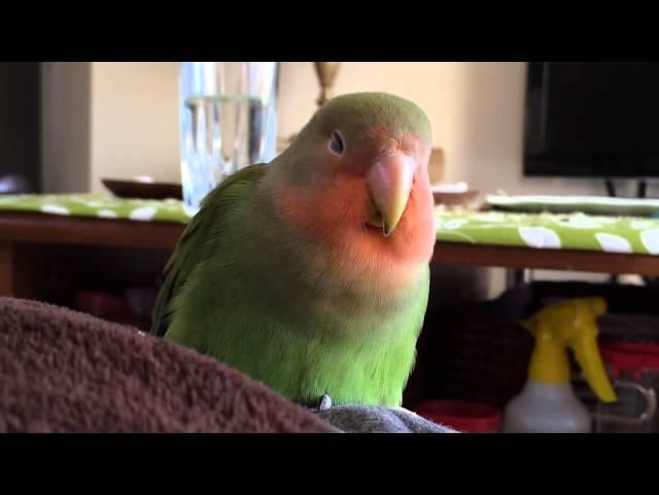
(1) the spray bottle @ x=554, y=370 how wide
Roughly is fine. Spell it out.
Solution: eighty-five millimetres
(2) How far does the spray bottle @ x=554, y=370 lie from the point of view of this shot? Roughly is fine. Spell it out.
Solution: one thousand seven millimetres
